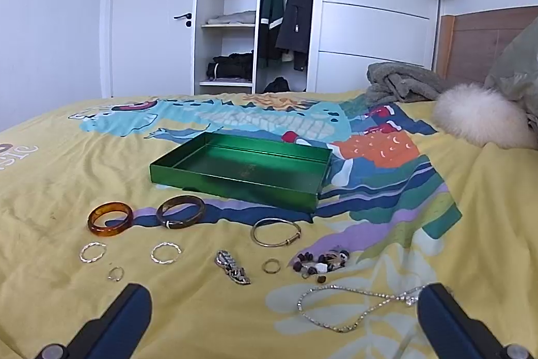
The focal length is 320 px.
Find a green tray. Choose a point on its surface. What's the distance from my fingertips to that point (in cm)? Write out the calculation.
Where the fingertips would meet: at (288, 278), depth ~ 12.9 cm
Green tray: at (227, 166), depth ~ 62.9 cm
Ahead = object depth - fingertip depth = 62.9 - 12.9 = 50.0 cm
Right of the fingertips ~ -11.6 cm
Down from the fingertips ~ -8.6 cm
Distance = sqrt(ahead**2 + right**2 + down**2) = sqrt(50.0**2 + (-11.6)**2 + (-8.6)**2) = 52.0 cm
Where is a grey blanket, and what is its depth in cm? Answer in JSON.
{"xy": [394, 81], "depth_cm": 98.6}
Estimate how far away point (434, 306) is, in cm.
9.0
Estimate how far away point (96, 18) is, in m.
2.137
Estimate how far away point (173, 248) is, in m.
0.390
